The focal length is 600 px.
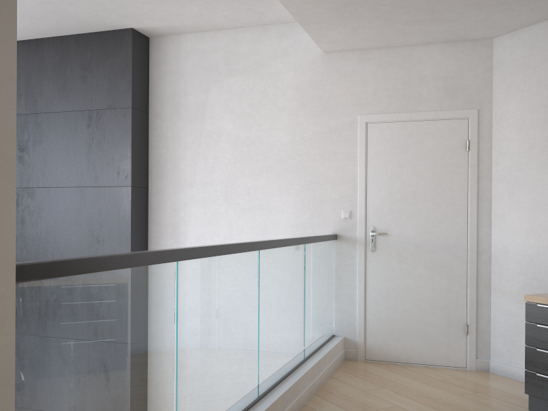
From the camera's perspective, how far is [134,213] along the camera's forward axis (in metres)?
5.63

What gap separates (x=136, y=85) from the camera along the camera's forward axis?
5684 mm

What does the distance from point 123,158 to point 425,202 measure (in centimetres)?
276

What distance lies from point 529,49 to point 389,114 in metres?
1.16

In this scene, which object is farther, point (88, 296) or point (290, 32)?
point (290, 32)

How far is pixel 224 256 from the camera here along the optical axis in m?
2.90

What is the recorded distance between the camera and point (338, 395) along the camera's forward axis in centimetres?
415

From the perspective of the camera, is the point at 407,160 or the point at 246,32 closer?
the point at 407,160

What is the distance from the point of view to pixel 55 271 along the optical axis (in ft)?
5.47

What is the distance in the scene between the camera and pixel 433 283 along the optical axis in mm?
5036

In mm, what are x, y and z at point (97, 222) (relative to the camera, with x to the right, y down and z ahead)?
(-1682, 165, 5684)

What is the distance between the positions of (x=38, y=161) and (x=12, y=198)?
4.82 meters

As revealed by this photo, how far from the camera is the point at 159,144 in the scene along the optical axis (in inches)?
231

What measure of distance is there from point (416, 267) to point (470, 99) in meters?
1.45

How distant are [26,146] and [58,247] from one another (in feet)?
3.51

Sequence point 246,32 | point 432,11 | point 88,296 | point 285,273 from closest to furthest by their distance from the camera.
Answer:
1. point 88,296
2. point 285,273
3. point 432,11
4. point 246,32

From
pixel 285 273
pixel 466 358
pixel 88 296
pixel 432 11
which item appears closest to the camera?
pixel 88 296

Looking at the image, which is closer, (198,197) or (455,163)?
(455,163)

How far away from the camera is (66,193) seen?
19.0ft

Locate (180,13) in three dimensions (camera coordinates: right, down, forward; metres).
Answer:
(-0.81, -1.66, 5.23)

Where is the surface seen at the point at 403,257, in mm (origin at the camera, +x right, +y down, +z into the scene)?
(1100, 441, 5114)

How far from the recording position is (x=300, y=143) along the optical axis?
5419 millimetres

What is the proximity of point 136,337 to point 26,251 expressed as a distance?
4291 mm
